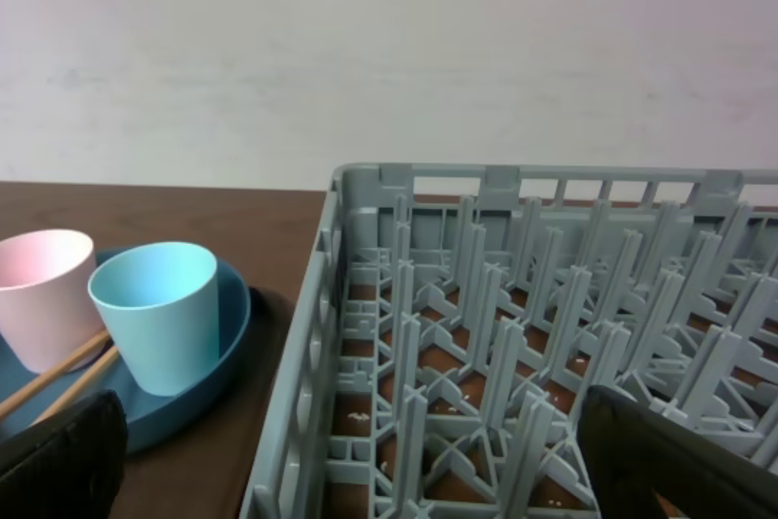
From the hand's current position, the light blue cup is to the left.
